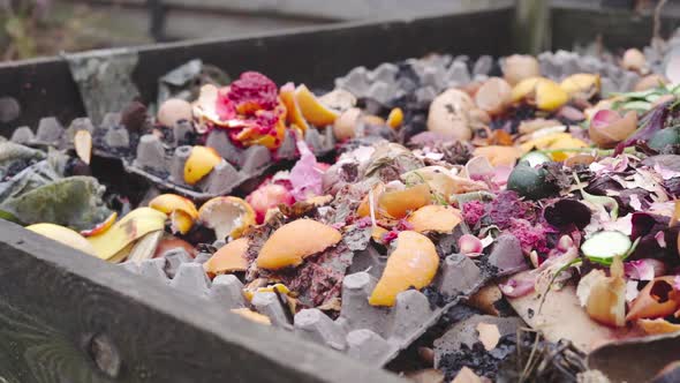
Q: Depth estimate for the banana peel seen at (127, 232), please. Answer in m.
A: 1.199 meters
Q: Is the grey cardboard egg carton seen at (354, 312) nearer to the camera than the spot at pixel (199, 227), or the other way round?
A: The grey cardboard egg carton seen at (354, 312)
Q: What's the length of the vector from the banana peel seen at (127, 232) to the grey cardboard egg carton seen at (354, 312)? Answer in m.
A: 0.349 meters
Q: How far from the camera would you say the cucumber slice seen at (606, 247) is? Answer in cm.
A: 93.2 centimeters
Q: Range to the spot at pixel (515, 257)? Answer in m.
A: 0.977 meters
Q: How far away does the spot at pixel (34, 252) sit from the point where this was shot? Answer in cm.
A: 90.0 centimeters
